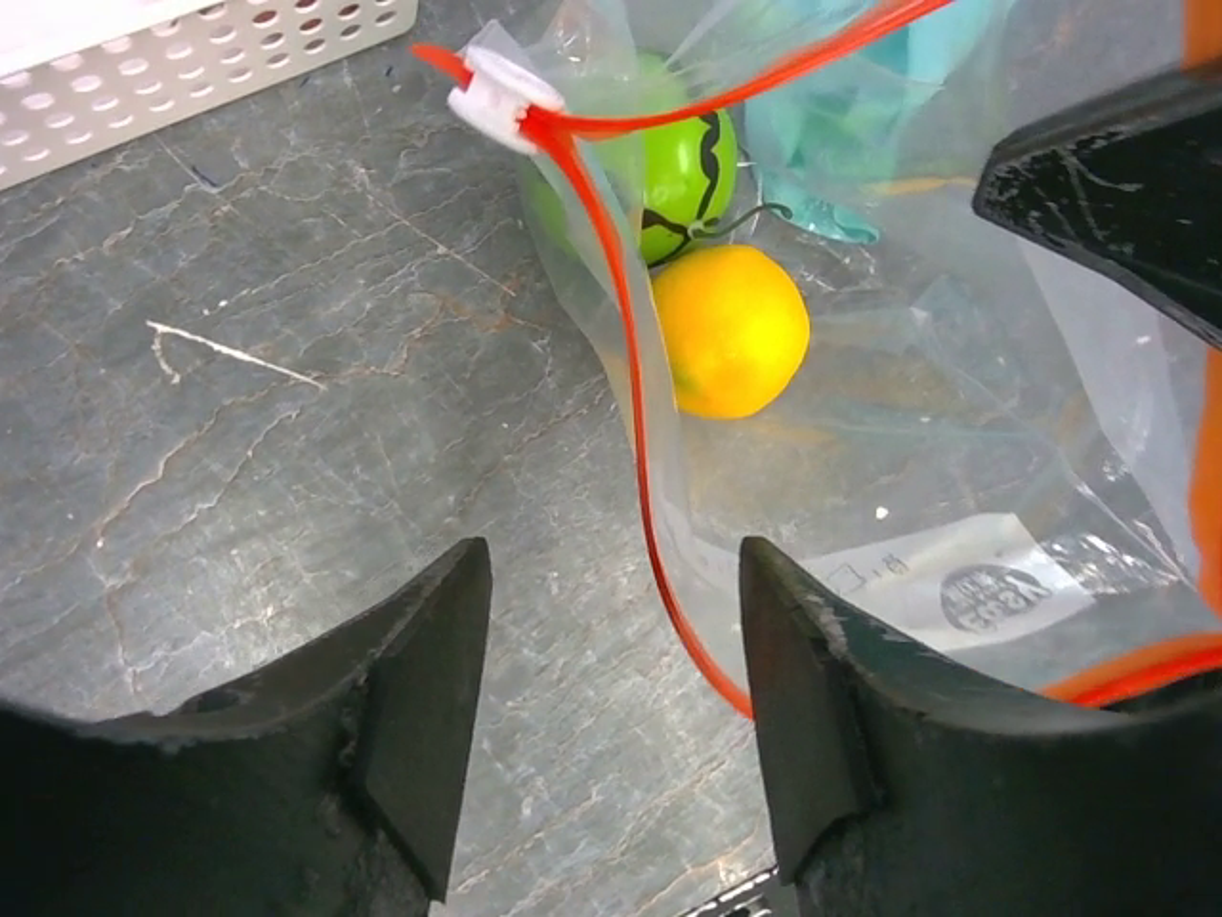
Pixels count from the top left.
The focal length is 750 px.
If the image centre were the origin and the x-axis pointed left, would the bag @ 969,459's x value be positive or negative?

negative

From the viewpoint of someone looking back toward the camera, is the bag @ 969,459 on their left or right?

left

